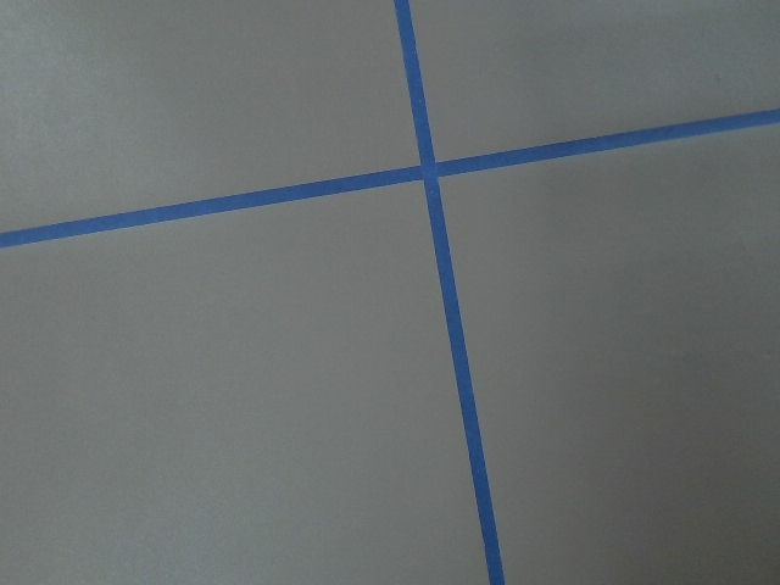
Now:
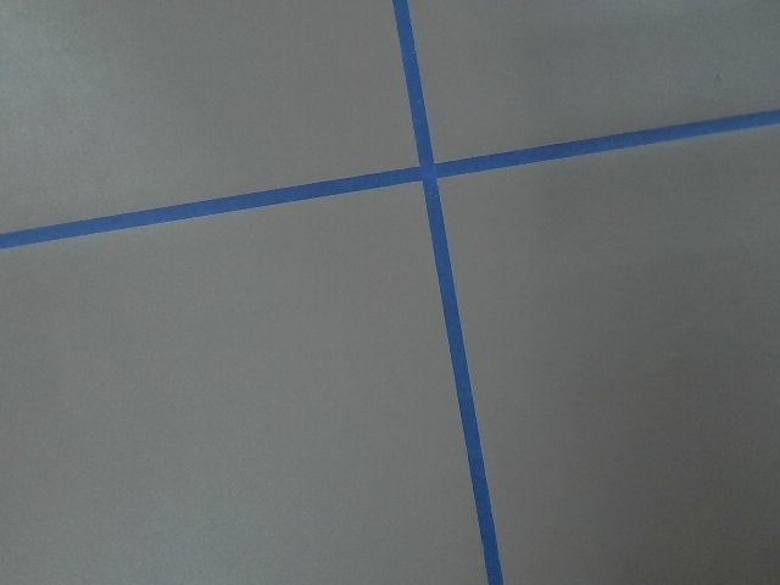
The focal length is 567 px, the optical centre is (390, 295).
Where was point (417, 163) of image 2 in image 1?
[418, 162]
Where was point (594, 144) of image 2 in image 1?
[594, 143]
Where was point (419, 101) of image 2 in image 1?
[420, 101]
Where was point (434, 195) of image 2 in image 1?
[435, 194]
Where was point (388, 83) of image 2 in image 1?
[389, 82]
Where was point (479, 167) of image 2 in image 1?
[480, 166]
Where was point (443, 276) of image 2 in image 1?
[443, 274]
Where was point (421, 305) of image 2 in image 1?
[422, 303]
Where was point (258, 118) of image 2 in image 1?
[260, 118]
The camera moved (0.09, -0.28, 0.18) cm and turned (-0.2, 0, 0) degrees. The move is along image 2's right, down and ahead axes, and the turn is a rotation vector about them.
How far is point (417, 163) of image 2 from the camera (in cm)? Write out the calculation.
Same point in image 1: (418, 162)
Lens distortion: small
Corrected for the turn = (418, 162) rotated by (0.2, 0, 0) degrees = (418, 160)
Shift in y = 160 − 163 = -3 px, too small to triangulate
Depth by eye ≈ 38.1 cm
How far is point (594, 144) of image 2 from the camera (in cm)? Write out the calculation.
Same point in image 1: (594, 143)
Lens distortion: small
Corrected for the turn = (594, 143) rotated by (0.2, 0, 0) degrees = (594, 141)
Shift in y = 141 − 144 = -3 px, too small to triangulate
Depth by eye ≈ 38.1 cm
